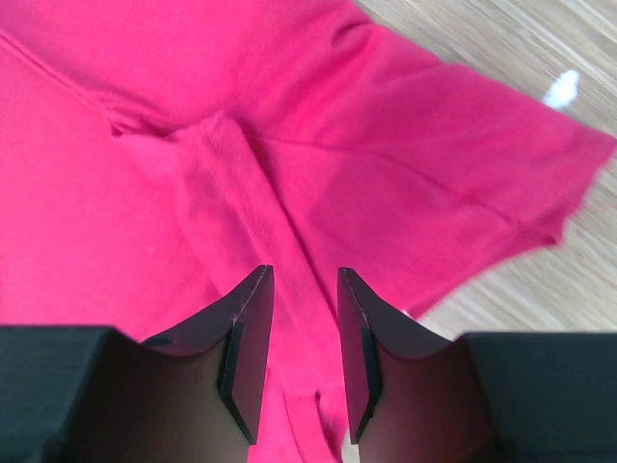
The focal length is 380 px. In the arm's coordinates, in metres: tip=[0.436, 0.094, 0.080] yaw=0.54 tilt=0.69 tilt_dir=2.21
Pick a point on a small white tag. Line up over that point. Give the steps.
Small white tag: pixel (561, 89)
Where the gripper would land: (312, 245)
Gap right in the image: about 0.119 m
Gap up in the image: about 0.080 m
Image right, in the arm's axes = (cos(yaw), sin(yaw)) = (cos(0.54), sin(0.54)) = (0.858, 0.514)
Image up, in the arm's axes = (-sin(yaw), cos(yaw)) = (-0.514, 0.858)
Move = gap right * image right + gap up * image up = 0.119 * (0.858, 0.514) + 0.080 * (-0.514, 0.858) = (0.061, 0.130) m
Goal = tip + move = (0.436, 0.094) + (0.061, 0.130) = (0.497, 0.224) m
Length of the move = sqrt(0.061^2 + 0.130^2) = 0.144 m
Lined up before the move (within 0.02 m)? 0.144 >= 0.02, so no
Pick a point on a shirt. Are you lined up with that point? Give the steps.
Shirt: pixel (241, 164)
Where the gripper would land: (312, 245)
Gap right in the image: about -0.038 m
Gap up in the image: about 0.042 m
Image right, in the arm's axes = (cos(yaw), sin(yaw)) = (cos(0.54), sin(0.54)) = (0.858, 0.514)
Image up, in the arm's axes = (-sin(yaw), cos(yaw)) = (-0.514, 0.858)
Move = gap right * image right + gap up * image up = -0.038 * (0.858, 0.514) + 0.042 * (-0.514, 0.858) = (-0.054, 0.017) m
Goal = tip + move = (0.436, 0.094) + (-0.054, 0.017) = (0.382, 0.111) m
Length of the move = sqrt((-0.054)^2 + 0.017^2) = 0.057 m
Lined up (within 0.02 m)? 0.057 >= 0.02, so no
